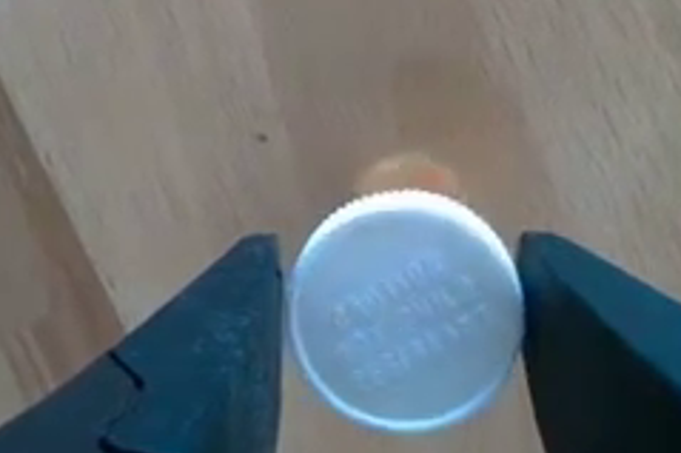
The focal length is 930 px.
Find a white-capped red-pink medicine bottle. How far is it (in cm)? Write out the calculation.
Position in the image: (400, 314)
Edge pixels: (323, 222), (497, 395)
Apparent span = sqrt((497 - 323)^2 + (395 - 222)^2) = 245 px
Physical span: about 2.6 cm
Depth = focal length * physical span / apparent span = 930 * 2.6 / 245 = 9.9 cm
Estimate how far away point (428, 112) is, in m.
0.163
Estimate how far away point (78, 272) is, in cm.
31.5
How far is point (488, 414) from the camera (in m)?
0.165
